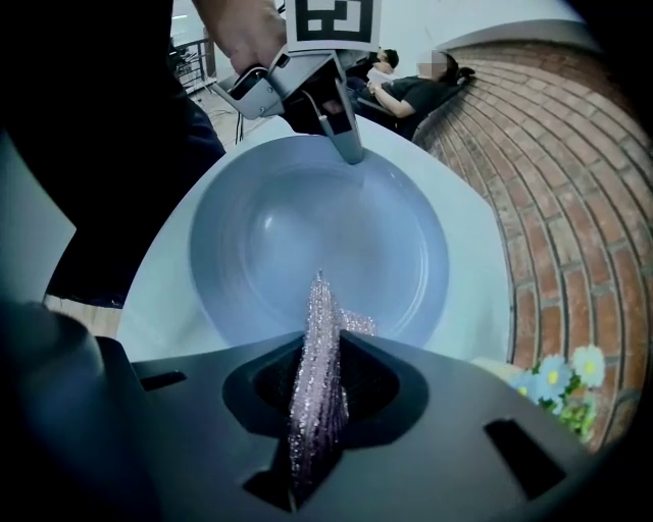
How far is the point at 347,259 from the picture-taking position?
154 mm

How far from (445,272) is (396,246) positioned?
2.84 inches

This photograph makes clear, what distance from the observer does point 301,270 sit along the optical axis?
0.463 ft

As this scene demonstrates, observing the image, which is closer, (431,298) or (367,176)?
(431,298)

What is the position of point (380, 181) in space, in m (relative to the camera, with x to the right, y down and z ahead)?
(0.066, -0.096, 0.181)

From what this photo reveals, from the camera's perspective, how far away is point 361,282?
14.9 cm

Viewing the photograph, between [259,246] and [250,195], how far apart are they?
0.057 meters

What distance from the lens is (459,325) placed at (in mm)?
161

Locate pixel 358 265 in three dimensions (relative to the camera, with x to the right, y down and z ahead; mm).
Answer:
(31, 8, 154)

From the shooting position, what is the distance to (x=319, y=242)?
15.4 centimetres

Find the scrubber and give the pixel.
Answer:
[317,348]

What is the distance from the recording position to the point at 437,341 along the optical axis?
5.78 inches

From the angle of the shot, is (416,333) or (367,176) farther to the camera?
(367,176)

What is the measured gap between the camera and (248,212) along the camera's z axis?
14.4 cm

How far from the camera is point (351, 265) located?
0.152m

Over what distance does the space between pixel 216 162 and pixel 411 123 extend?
1.205 meters

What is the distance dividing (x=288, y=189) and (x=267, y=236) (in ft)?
0.195

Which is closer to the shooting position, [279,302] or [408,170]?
[279,302]
